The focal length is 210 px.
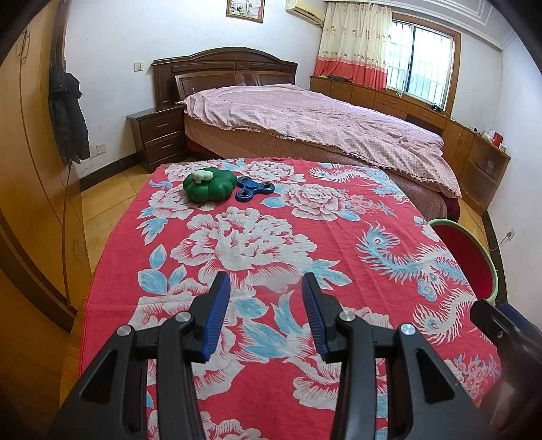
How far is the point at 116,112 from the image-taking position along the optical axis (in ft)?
4.13

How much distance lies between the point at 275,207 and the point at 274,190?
5.3 centimetres

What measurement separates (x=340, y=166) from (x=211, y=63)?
2057mm

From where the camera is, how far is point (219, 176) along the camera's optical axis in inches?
13.79

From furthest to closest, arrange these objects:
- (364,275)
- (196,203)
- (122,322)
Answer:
(196,203) > (364,275) > (122,322)

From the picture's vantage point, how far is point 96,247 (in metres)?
0.90

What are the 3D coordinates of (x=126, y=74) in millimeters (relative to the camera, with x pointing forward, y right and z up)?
(1120, -1227, 1294)

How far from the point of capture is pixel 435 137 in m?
1.35

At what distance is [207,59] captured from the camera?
1.57 metres

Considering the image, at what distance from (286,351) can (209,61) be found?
2376 millimetres

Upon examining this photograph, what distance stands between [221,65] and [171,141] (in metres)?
1.08

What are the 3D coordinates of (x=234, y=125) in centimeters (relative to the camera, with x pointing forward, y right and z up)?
(116.9, -20.7, 60.4)

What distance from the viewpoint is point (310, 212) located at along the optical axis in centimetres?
32.6

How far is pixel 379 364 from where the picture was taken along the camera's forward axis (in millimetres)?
149

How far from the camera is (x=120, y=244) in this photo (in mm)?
249

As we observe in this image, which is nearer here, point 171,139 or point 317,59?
point 171,139

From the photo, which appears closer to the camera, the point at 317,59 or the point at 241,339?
the point at 241,339

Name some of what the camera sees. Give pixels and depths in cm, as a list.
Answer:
- pink checked cover (315, 121): 99.4 cm
- pale stem (203, 176): 31.8 cm
- blue three-lobed fidget spinner (253, 190): 35.6 cm
